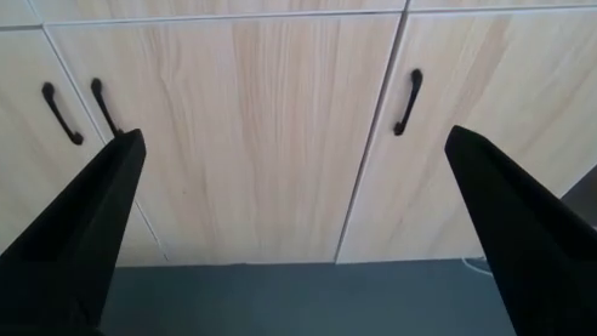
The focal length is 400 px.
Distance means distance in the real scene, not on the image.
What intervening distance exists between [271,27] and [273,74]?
8.0 centimetres

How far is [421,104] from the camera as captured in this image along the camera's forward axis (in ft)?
2.185

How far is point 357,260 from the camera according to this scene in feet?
3.951

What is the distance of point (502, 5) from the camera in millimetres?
522

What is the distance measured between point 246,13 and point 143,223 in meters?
0.627

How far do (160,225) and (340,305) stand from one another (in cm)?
53.8

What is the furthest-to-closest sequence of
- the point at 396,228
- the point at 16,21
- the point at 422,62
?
the point at 396,228 > the point at 422,62 > the point at 16,21

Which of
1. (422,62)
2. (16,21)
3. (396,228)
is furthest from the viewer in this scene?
(396,228)

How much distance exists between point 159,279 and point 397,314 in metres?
0.680

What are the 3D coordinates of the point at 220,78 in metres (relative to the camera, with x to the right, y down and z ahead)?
(-0.112, -0.128, 0.560)

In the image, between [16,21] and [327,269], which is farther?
[327,269]

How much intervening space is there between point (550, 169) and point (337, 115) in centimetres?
51.9

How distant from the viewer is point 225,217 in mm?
910

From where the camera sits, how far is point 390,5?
1.639ft

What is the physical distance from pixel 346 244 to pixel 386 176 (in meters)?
0.338

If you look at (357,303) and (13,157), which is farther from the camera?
(357,303)

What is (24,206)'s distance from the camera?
2.747 ft

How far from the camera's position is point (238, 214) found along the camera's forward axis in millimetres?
902

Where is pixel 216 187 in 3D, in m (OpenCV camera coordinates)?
(-0.166, 0.040, 0.800)

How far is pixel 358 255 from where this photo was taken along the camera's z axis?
3.866ft

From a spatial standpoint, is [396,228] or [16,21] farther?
[396,228]

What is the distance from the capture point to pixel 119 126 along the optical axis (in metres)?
0.622

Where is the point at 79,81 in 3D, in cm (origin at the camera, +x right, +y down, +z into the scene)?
(-31.0, -12.2, 53.8)
